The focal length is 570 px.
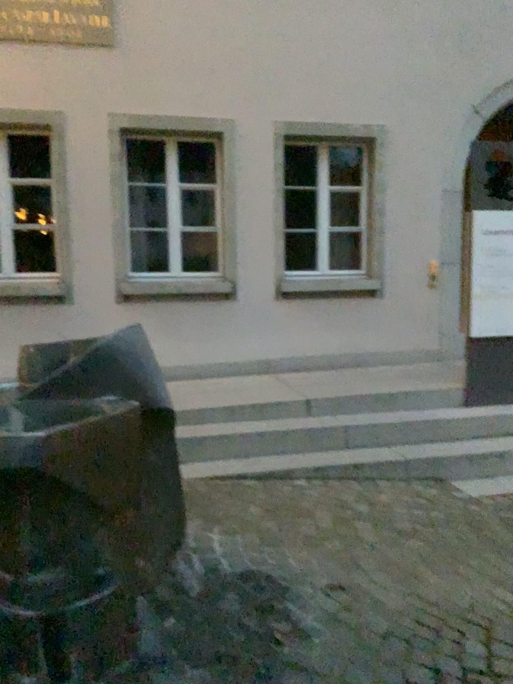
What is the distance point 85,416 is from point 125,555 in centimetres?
57

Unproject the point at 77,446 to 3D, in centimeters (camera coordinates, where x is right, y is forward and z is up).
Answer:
(-54, 172, -34)

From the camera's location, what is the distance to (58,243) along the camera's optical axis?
16.4 ft

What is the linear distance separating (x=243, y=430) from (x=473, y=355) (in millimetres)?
1921

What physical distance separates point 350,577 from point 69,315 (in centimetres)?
342

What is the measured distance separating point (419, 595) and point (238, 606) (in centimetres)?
79

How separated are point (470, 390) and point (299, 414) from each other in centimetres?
139

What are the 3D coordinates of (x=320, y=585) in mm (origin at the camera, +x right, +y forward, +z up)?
(273, 2389, -1048)

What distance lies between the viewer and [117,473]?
1.92 meters

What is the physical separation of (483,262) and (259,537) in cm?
277

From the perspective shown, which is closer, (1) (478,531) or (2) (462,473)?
(1) (478,531)

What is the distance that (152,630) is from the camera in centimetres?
198

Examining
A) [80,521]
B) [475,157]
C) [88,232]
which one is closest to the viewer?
[80,521]

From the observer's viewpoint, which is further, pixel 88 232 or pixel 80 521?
pixel 88 232

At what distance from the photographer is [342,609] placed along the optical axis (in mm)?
2225

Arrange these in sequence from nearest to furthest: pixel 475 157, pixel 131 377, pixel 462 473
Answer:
pixel 131 377, pixel 462 473, pixel 475 157

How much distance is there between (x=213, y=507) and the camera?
10.0ft

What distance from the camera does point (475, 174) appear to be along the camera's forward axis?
438 centimetres

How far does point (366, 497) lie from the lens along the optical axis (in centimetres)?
335

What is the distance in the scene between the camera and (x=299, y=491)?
3357 millimetres

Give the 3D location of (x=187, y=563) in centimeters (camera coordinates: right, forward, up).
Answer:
(-29, 245, -98)

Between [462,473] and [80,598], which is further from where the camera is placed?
[462,473]

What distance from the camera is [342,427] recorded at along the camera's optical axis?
4.12 meters
